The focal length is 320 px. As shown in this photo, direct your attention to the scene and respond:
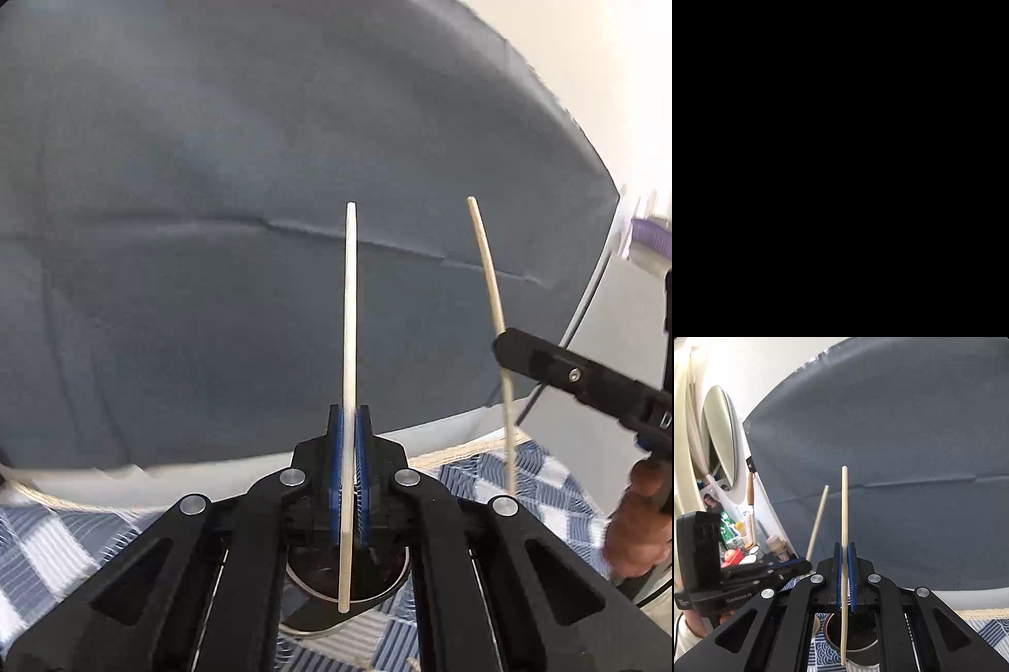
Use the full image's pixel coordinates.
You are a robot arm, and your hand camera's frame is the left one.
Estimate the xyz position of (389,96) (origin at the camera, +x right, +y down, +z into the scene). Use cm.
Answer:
(4.6, -21.1, 21.9)

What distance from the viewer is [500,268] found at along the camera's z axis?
0.408 metres

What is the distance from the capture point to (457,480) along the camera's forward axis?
460 mm

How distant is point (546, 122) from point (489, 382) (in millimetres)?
496

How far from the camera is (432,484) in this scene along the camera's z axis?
2.91 inches

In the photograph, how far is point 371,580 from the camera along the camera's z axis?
0.172 m

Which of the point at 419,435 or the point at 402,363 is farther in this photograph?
the point at 419,435

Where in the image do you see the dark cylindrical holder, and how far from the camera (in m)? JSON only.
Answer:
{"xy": [377, 575], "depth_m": 0.176}

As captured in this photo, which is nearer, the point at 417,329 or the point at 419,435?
the point at 417,329

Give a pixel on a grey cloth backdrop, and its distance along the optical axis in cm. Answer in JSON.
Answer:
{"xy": [191, 232], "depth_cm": 22.0}

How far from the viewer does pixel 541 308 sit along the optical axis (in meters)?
0.537

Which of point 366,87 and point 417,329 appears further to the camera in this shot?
point 417,329

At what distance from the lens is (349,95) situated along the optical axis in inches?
8.19

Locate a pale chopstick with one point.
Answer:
(351, 320)

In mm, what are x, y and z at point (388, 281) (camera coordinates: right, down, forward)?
(56, -58, 333)

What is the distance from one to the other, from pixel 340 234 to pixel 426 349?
0.224 meters

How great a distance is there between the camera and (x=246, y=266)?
0.842 feet

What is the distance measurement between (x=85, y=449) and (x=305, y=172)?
1.261 feet

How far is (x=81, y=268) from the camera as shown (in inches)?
7.47

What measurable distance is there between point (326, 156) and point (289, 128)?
39 mm
